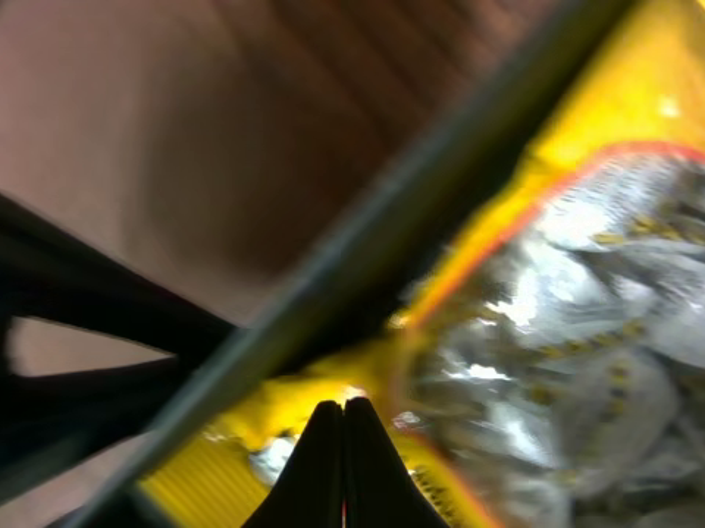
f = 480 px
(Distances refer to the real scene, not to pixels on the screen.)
distance from point (94, 263) to point (316, 475)? A rough figure will do. 84 mm.
I want the one farther from the camera, point (75, 69) or point (94, 263). Point (75, 69).
Does point (451, 387) lie beyond 50 mm of the camera? (Y/N) Y.
How far does the camera sit from point (316, 475)? A rough figure will do. 63 mm.
How far off is point (385, 163) from whoever took this picture? A rough figure will do. 149 mm.
quick q: point (182, 181) under 300 mm from the cam? (Y/N) Y.
Checking: how far is point (451, 387) from point (385, 163)? A rough figure will do. 76 mm.
Where along the depth axis is point (175, 122), counting from the camera? A rough figure will do. 180 mm.
